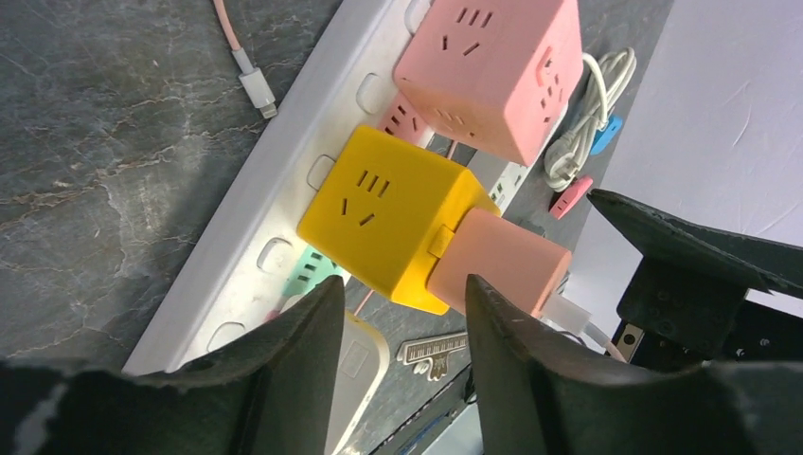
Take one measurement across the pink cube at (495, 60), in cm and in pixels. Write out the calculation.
Physical size ≈ 7.9 cm
Endpoints: (422, 22), (567, 98)
Size in the image = √((567 - 422)² + (98 - 22)²) = 164 px
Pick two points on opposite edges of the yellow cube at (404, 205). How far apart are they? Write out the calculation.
Physical size ≈ 5.7 cm
Endpoints: (365, 282), (433, 152)
Size in the image = √((433 - 365)² + (282 - 152)²) = 147 px
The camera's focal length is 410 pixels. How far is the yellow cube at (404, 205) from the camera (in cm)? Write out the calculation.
Depth = focal length · physical size / size in the image = 410 · 5.7 / 147 = 15.9 cm
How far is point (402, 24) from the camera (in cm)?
18.0
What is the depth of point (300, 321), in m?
0.10
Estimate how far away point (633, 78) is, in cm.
63.8
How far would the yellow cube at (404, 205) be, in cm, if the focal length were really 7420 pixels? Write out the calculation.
Depth = focal length · physical size / size in the image = 7420 · 5.7 / 147 = 287.7 cm
